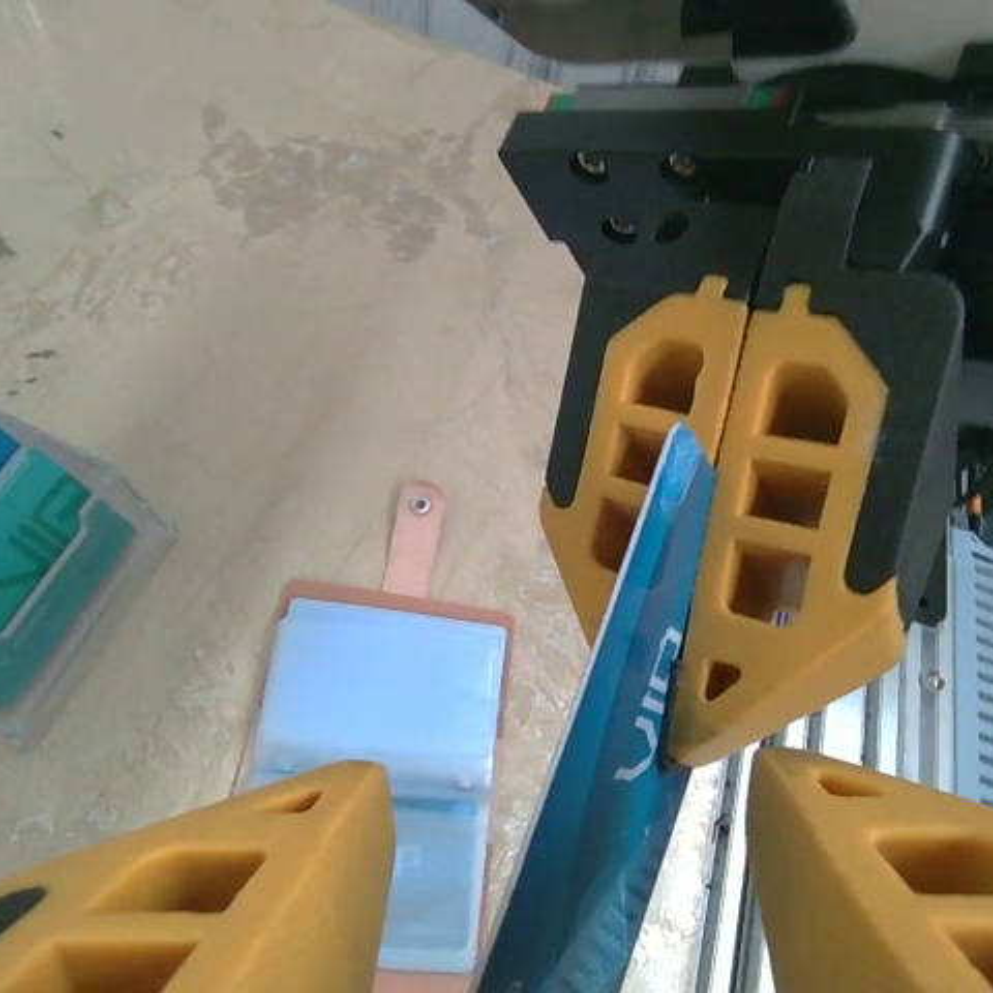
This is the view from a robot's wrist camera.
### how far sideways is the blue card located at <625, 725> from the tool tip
right: 0.3 in

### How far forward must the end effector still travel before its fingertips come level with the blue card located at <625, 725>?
0.3 in

